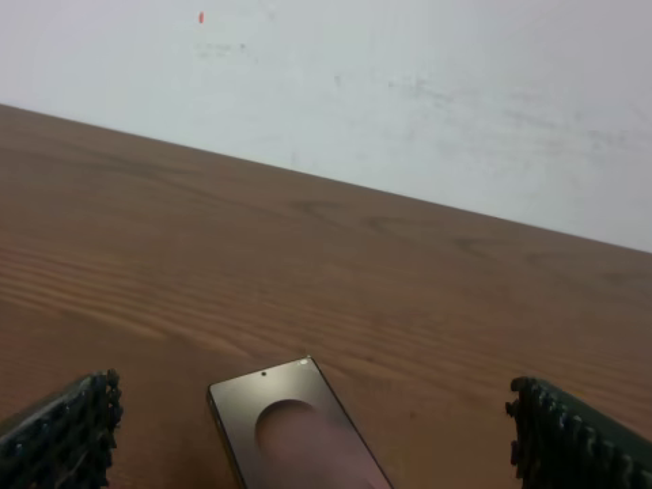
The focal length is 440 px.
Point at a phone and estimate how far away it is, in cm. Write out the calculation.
Position in the image: (294, 446)
Opposite edges: (230, 457), (350, 422)
Apparent size = √((350 − 230)² + (457 − 422)²) = 125 px
Real size ≈ 7.5 cm
Distance from the camera = focal length × real size ÷ apparent size = 440 × 7.5 ÷ 125 = 26.4 cm
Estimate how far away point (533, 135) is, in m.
0.572
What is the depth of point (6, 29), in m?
0.556
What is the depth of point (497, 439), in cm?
30.3
